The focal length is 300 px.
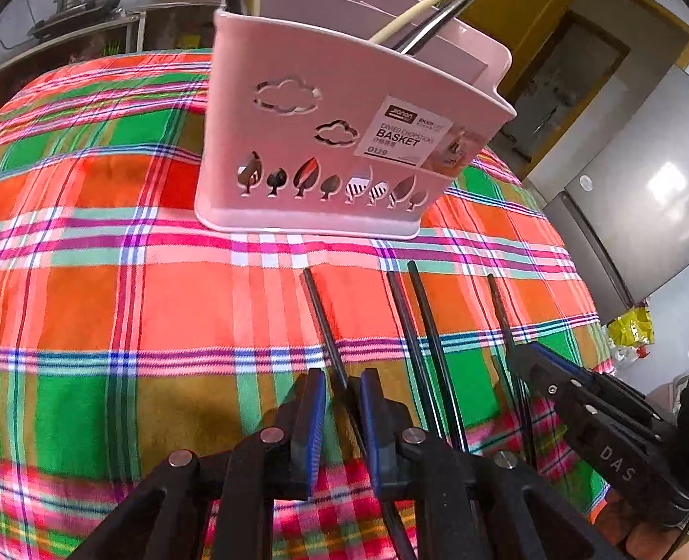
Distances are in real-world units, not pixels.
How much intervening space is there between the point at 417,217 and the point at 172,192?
151 mm

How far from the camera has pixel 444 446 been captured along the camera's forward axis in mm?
70

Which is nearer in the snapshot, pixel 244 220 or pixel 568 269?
pixel 244 220

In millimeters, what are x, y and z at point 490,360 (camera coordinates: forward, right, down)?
(163, 89, 48)

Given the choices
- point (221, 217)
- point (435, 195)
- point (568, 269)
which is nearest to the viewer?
point (221, 217)

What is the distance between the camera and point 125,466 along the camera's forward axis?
0.242ft

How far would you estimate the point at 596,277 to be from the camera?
2.441 ft

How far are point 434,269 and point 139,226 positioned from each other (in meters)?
0.174

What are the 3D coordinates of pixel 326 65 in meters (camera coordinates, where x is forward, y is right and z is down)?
(0.087, -0.006, -0.077)

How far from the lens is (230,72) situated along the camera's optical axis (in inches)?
3.24

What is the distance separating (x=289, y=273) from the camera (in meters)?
0.146

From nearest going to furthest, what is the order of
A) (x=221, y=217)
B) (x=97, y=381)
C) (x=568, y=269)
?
(x=97, y=381) → (x=221, y=217) → (x=568, y=269)

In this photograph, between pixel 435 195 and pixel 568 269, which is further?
pixel 568 269

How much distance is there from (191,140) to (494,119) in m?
0.185

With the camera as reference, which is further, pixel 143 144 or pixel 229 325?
pixel 143 144

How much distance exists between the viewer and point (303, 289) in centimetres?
14.4

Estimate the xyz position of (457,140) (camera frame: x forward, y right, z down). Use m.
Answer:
(0.131, 0.056, -0.070)

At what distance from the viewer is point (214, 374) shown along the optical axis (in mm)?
108

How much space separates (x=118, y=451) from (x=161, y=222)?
0.111 metres

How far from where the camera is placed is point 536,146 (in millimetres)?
2924

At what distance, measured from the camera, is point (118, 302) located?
106 mm

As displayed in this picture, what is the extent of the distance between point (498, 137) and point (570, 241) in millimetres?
2675

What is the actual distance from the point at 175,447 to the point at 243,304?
0.069m
